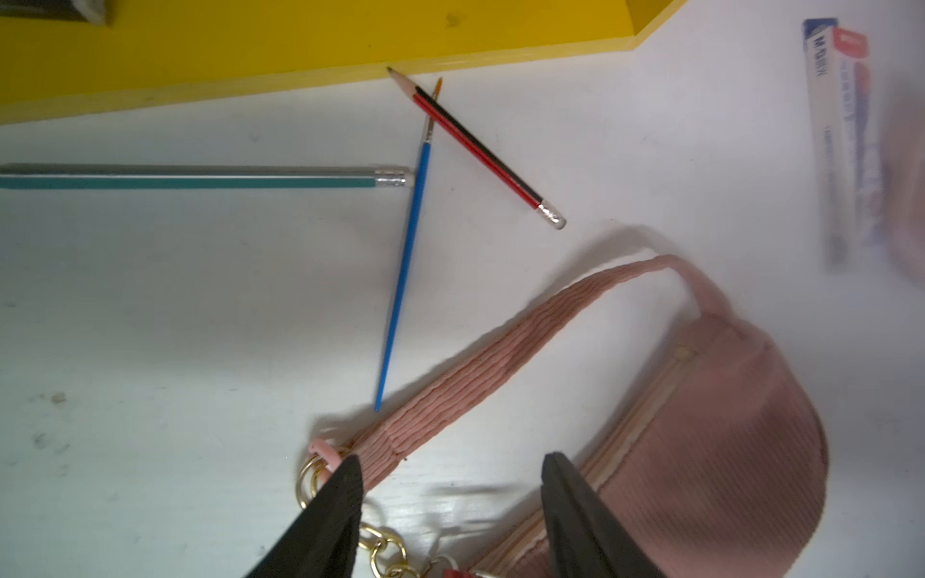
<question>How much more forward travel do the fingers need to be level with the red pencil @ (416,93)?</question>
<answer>Around 0.123 meters</answer>
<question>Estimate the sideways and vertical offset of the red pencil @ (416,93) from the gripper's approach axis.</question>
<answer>0.020 meters to the left, 0.095 meters up</answer>
